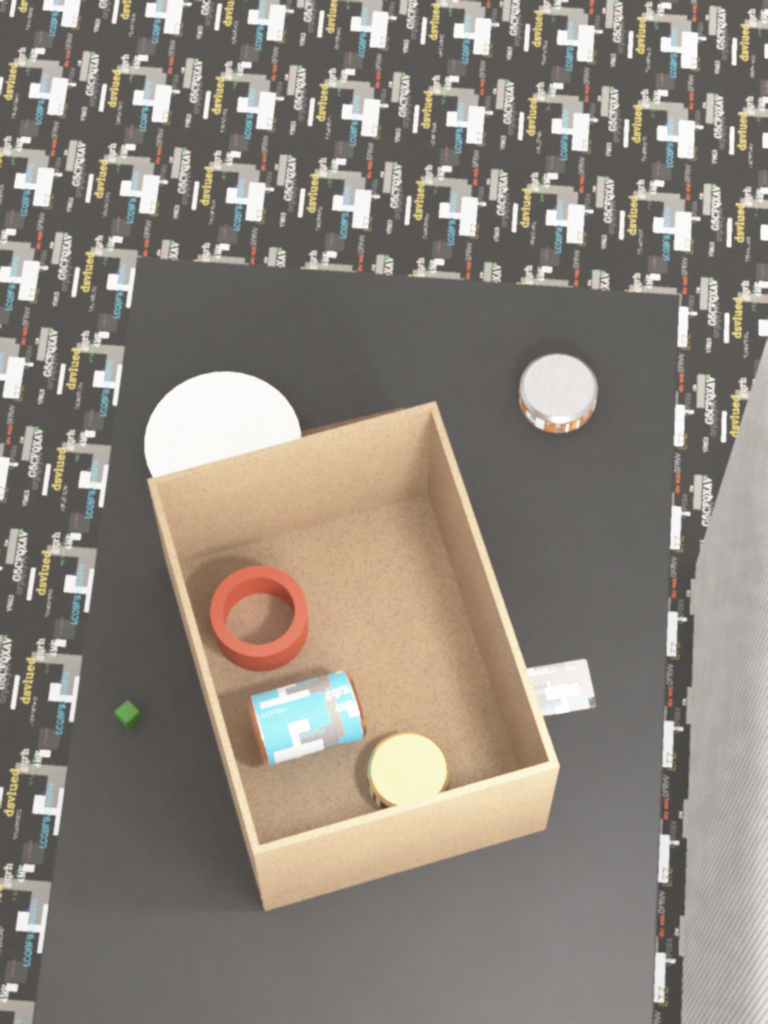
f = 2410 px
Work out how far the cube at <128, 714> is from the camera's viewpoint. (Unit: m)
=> 2.52 m.
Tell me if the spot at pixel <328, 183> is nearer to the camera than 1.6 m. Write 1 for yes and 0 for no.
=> 0
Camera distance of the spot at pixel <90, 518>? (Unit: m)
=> 3.52 m.
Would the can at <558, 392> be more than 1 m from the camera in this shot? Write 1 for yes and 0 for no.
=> 1
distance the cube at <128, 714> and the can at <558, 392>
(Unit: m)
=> 0.59 m.
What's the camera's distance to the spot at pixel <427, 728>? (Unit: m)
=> 2.53 m.
